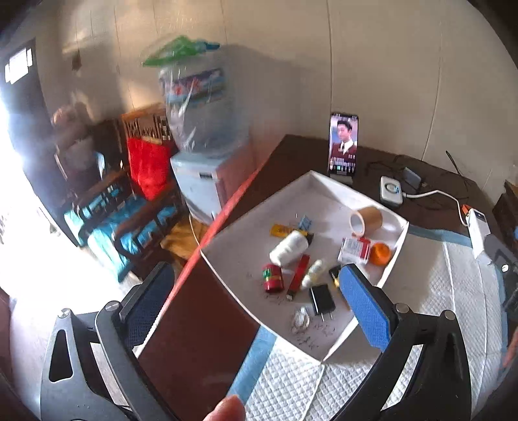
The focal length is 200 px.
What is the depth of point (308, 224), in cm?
37.4
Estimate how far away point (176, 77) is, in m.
0.478
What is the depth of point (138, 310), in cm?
6.6
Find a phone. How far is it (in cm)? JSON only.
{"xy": [342, 124], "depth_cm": 43.2}
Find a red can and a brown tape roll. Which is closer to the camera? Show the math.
Red can: pixel (272, 274), depth ≈ 28.4 cm
Brown tape roll: pixel (364, 221), depth ≈ 31.4 cm
Depths: 28.4 < 31.4
Answer: red can
